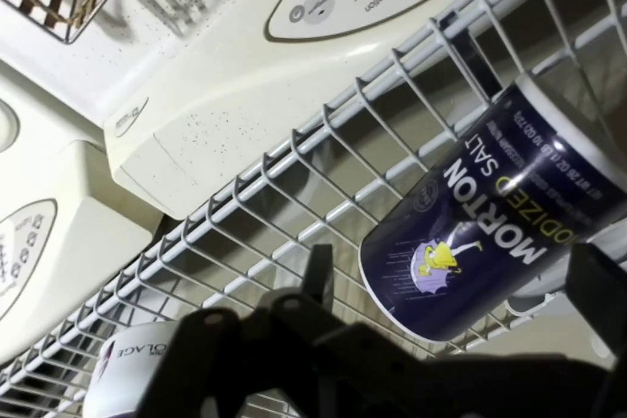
approx. length of the Morton salt canister at pixel (527,186) - 13.4 cm
the Morton salt canister at pixel (527,186) est. width - 7.4 cm
